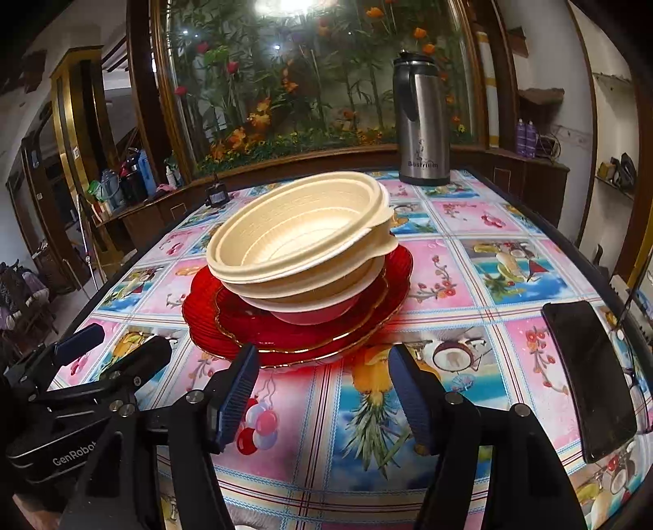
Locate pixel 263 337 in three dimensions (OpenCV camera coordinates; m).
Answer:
(-0.050, 0.048, 0.204)

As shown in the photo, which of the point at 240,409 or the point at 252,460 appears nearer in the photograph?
the point at 240,409

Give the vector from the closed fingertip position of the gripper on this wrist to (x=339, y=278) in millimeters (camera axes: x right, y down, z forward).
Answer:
(9, -38, 19)

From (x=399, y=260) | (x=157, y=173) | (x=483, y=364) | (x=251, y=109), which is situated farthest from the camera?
(x=157, y=173)

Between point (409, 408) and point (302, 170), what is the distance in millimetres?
1367

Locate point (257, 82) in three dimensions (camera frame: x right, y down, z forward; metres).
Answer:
(-0.361, -1.112, 1.034)

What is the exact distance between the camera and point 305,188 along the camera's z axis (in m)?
0.235

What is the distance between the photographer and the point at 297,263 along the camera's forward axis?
0.136m

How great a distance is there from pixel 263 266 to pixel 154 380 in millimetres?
172

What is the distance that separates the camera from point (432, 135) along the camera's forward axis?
0.430 metres

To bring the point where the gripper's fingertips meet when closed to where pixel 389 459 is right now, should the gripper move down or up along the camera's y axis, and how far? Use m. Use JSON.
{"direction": "down", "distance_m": 0.070}

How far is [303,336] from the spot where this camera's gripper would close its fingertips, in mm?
71

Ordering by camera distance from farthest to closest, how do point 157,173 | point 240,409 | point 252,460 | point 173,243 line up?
point 157,173 → point 173,243 → point 252,460 → point 240,409

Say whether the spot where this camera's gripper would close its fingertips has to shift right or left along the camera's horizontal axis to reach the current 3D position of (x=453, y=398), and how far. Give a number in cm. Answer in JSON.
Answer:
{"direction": "right", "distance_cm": 4.4}

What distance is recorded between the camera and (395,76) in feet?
1.277

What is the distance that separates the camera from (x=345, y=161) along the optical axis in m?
1.226

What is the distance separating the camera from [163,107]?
3.441 ft

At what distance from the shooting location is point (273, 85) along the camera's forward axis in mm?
1037

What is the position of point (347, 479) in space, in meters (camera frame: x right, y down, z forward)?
(0.015, 0.116, 0.113)

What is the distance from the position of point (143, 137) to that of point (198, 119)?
1.408 ft

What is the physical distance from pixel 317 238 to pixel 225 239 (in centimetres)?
8.5

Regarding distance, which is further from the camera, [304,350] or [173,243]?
[173,243]

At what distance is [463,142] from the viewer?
1.084 meters

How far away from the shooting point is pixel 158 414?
6.7 cm

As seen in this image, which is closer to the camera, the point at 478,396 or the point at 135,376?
the point at 135,376

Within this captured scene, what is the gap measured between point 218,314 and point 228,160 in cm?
140.7

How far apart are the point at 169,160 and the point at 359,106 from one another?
48.18 inches
